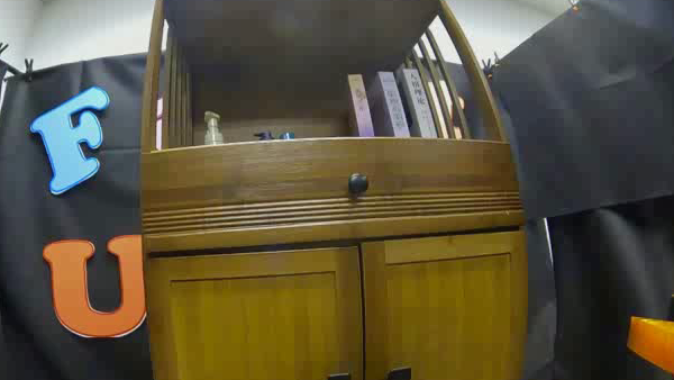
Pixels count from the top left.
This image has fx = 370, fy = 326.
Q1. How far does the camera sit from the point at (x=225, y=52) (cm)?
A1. Approx. 73.8cm

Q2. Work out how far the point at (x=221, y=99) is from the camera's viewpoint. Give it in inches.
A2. Approx. 32.8in

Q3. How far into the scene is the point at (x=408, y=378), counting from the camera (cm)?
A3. Approx. 41.1cm

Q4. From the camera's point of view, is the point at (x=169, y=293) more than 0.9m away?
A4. No

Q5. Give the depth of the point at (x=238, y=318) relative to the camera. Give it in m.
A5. Approx. 0.390m

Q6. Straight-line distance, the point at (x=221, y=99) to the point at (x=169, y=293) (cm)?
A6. Approx. 61.2cm

